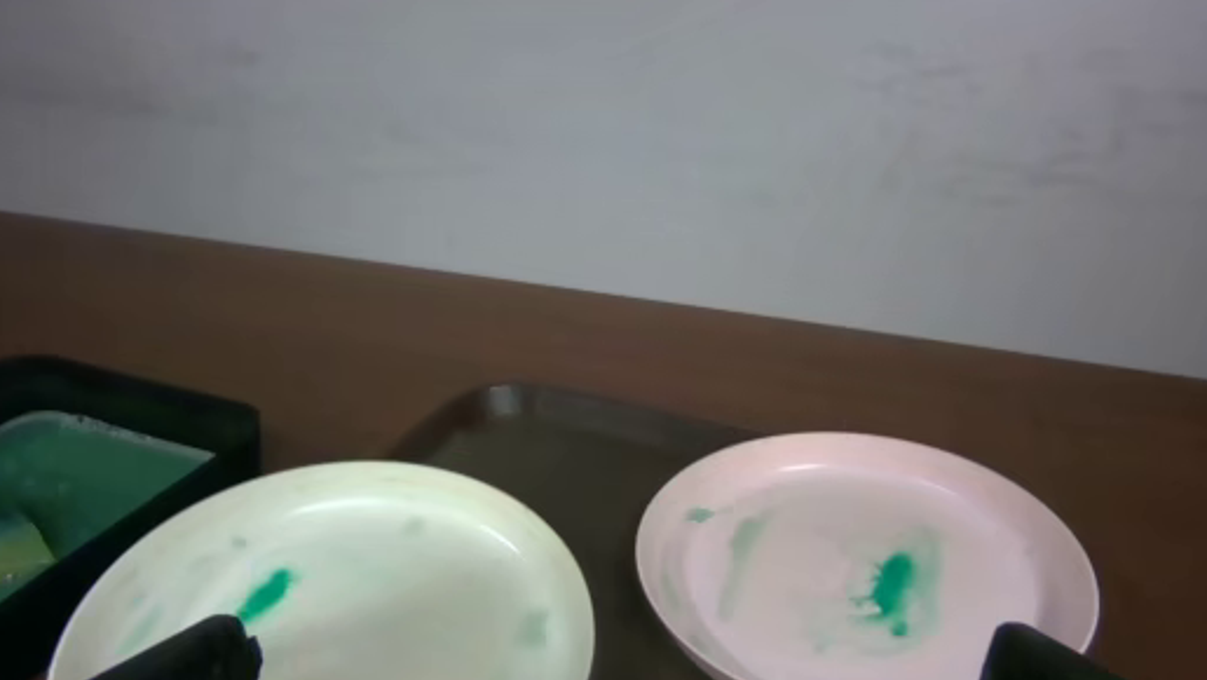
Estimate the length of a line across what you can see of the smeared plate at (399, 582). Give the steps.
Actual span ≈ 18.8 cm
Edges: (66, 633), (591, 633)
Span in pixels = 591 − 66 = 525 px
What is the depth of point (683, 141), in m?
0.590
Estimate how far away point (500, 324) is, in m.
0.600
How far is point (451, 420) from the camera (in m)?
0.473
